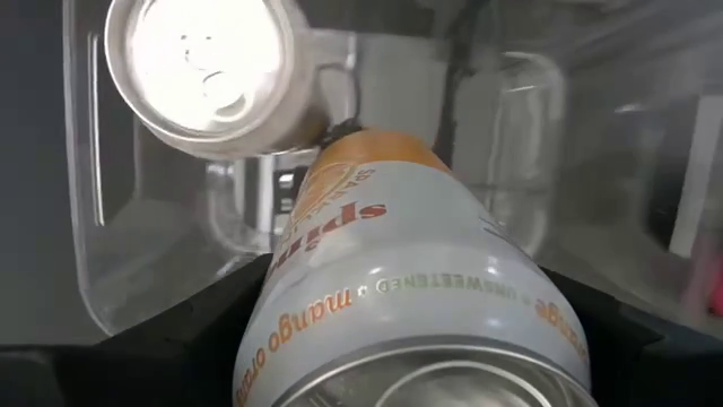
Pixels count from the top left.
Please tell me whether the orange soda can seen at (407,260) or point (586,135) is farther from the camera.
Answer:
The farther one is point (586,135).
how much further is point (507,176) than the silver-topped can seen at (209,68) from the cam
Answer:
Point (507,176) is farther by 14.7 cm.
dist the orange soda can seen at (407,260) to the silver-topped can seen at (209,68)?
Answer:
Somewhere around 10.4 cm.
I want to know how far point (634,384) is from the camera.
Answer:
Around 6.2 cm.
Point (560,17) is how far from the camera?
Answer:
25.4 cm from the camera.
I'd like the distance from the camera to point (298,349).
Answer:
I'd estimate 5.8 cm.
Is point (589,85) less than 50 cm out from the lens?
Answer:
Yes.
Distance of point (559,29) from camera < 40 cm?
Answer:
Yes.
